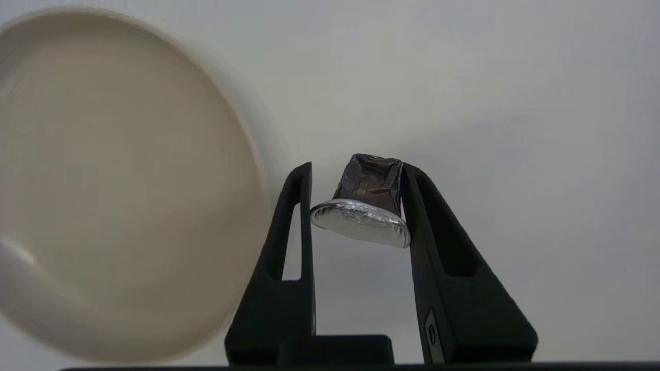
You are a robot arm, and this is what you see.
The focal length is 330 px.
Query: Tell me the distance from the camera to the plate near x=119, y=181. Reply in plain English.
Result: It's 214 mm away.
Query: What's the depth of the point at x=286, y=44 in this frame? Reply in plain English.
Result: That's 194 mm.
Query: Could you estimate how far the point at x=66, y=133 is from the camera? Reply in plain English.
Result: Looks like 211 mm.
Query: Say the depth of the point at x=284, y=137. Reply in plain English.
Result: I'd say 202 mm.
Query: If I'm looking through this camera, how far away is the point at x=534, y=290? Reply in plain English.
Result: The point at x=534, y=290 sits about 198 mm away.
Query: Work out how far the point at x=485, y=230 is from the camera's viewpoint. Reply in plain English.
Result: About 196 mm.
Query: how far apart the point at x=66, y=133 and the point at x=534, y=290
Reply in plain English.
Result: I get 308 mm.
